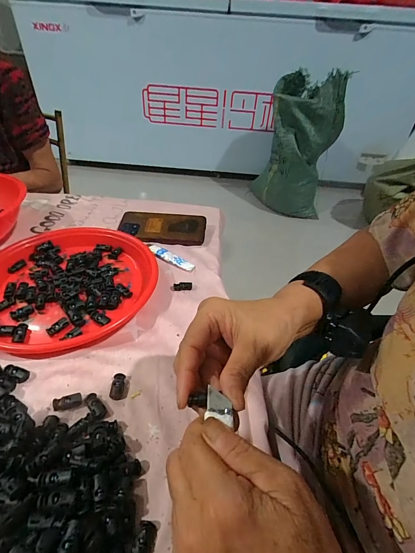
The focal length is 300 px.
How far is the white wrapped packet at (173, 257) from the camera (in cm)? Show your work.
Opposite edges: (146, 244), (192, 270)
Real size across the line of sight: about 9.1 cm
Apparent size = sqrt((192 - 146)^2 + (270 - 244)^2) = 53 px
Distance = focal length * real size / apparent size = 300 * 9.1 / 53 = 51.5 cm
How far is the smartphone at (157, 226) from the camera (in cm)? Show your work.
Opposite edges: (118, 225), (205, 232)
Real size across the line of sight: about 16.7 cm
Apparent size = sqrt((205 - 118)^2 + (232 - 225)^2) = 87 px
Distance = focal length * real size / apparent size = 300 * 16.7 / 87 = 57.6 cm
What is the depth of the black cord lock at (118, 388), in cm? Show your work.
Opposite edges: (119, 373), (116, 401)
Real size across the line of sight: about 3.1 cm
Apparent size = sqrt((119 - 116)^2 + (401 - 373)^2) = 28 px
Distance = focal length * real size / apparent size = 300 * 3.1 / 28 = 33.2 cm
